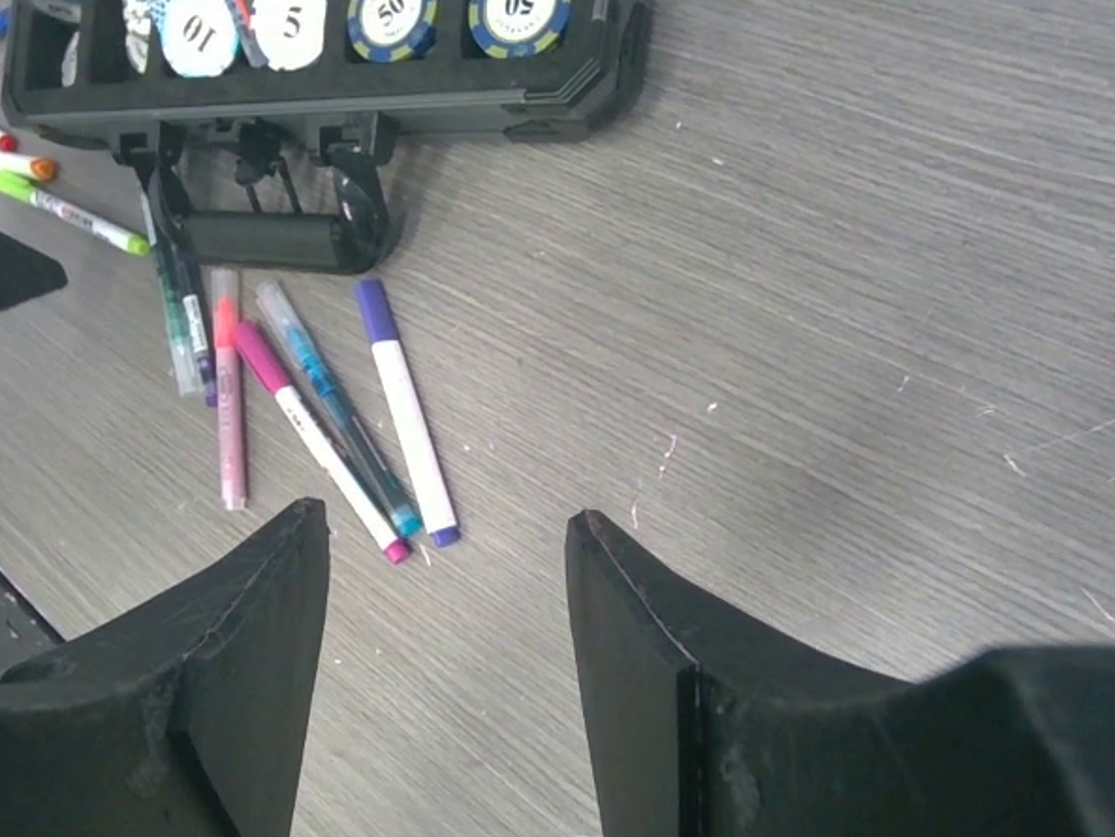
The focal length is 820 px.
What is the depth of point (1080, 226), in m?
0.248
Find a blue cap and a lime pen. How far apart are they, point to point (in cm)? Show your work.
Blue cap: at (373, 296), depth ≈ 36.2 cm
Lime pen: at (14, 183), depth ≈ 48.2 cm
Gap in the image plane ≈ 24.4 cm
Depth gap = 48.2 − 36.2 = 12.0 cm
Straight-line distance = √(gap in the image plane² + depth gap²) = √(24.4² + 12.0²) = 27.2 cm
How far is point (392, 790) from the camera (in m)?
0.361
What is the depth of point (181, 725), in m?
0.071
